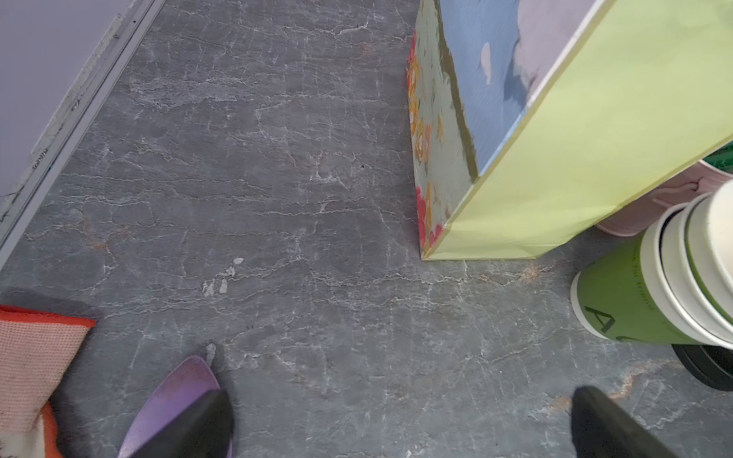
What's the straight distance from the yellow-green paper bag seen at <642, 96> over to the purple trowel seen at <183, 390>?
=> 30.2 cm
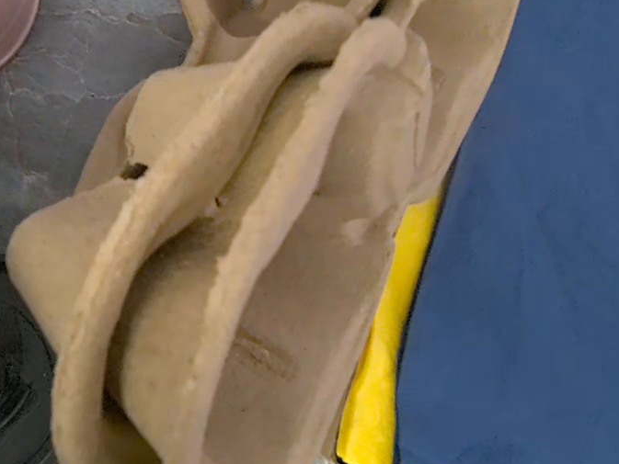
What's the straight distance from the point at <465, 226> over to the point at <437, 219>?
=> 1.0 cm
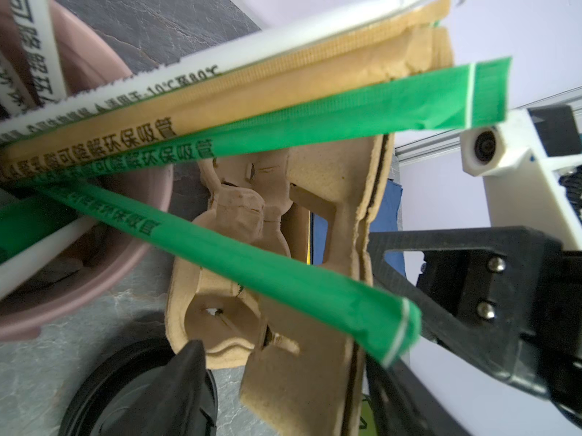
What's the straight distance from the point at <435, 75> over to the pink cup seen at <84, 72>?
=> 12.1 cm
